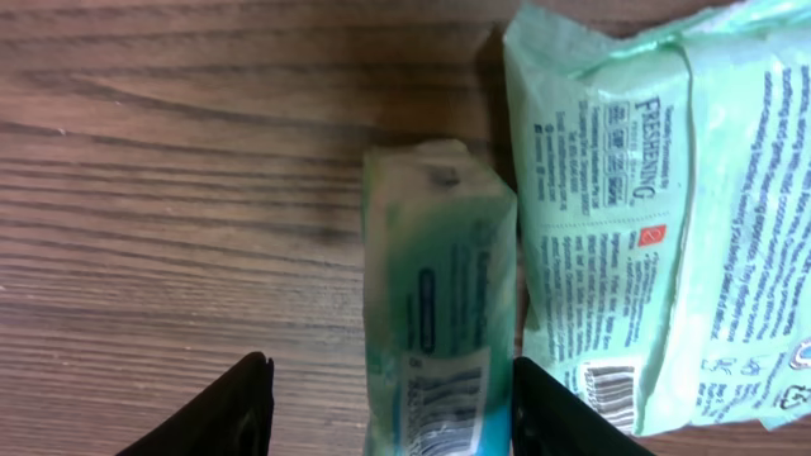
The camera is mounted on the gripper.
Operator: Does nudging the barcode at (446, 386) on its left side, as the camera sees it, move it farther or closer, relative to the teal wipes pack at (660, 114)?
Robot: Closer
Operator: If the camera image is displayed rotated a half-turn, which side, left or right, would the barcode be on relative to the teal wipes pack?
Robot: Right
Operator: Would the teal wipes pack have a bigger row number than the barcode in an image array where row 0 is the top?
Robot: No
